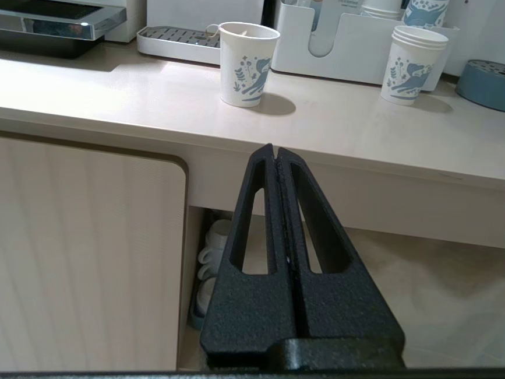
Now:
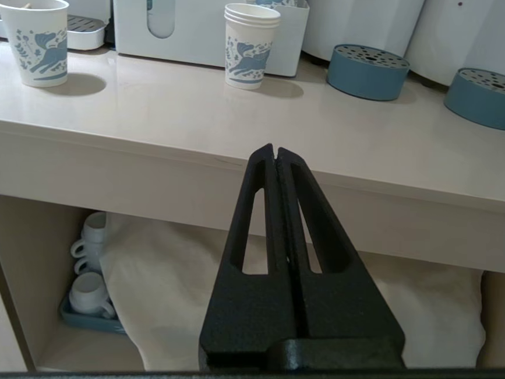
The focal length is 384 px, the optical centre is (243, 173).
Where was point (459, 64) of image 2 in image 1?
out of view
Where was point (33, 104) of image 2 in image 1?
[254, 124]
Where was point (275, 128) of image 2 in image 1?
[460, 143]
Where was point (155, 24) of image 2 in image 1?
[315, 44]
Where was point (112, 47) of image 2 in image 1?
hidden
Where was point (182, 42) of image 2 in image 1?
[337, 61]
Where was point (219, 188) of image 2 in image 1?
[431, 199]
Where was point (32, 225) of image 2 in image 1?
[194, 234]
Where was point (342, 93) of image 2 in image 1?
[482, 107]
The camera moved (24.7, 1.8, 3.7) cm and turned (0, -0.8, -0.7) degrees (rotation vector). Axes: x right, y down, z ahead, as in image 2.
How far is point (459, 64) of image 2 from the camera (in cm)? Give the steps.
Same point in image 1: out of view, so can't triangulate
Depth: about 61.1 cm
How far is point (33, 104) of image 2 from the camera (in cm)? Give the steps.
Same point in image 1: (254, 124)
Lens distortion: small
Without the rotation = (254, 124) rotated by (0, 0.8, 0.7) degrees = (260, 124)
Parallax in x = 260 - 33 = 227 px
Pixels from centre = 260 - 243 = 17 px
Depth = (focal length * move right - pixels from centre * move ahead) / parallax = (384 * 24.7 - 17 * 3.7) / 227 = (9484.8 - 62.9) / 227 = 9421.9 / 227 = 41.5 cm
